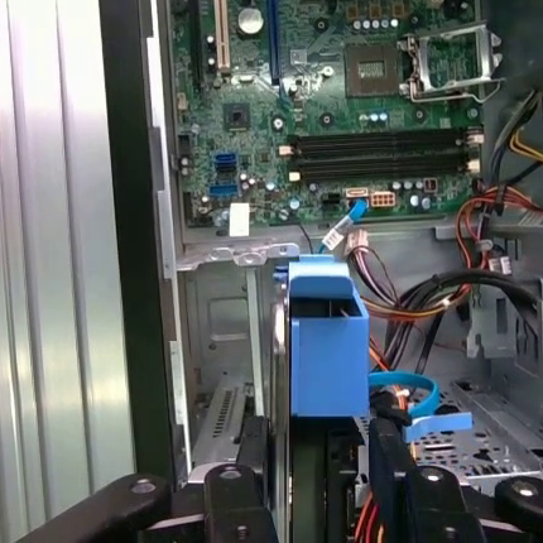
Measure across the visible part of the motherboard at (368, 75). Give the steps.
True size ≈ 24.5 cm
Opposite edges: (175, 83), (487, 71)
Apparent size = √((487 - 175)² + (83 - 71)²) = 312 px
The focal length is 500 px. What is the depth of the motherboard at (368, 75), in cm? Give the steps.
Depth = focal length · true size / apparent size = 500 · 24.5 / 312 = 39.3 cm
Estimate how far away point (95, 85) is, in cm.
41.3
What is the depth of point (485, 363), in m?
0.432
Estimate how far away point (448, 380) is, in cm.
43.4
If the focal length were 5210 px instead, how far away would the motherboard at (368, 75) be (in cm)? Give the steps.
Depth = focal length · true size / apparent size = 5210 · 24.5 / 312 = 409.1 cm
